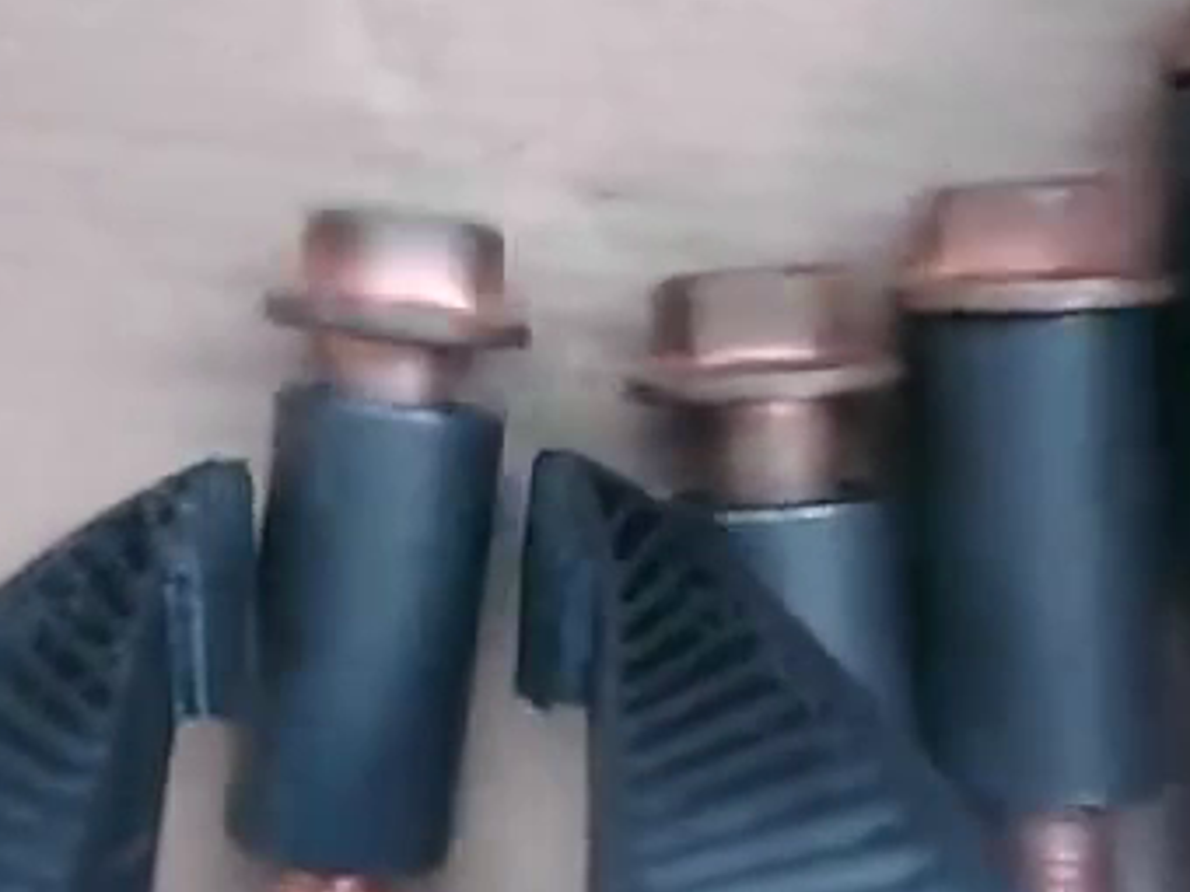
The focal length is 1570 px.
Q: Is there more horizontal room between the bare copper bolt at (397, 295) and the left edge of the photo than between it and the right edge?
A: no
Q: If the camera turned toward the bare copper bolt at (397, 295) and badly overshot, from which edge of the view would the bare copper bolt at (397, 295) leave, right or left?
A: right
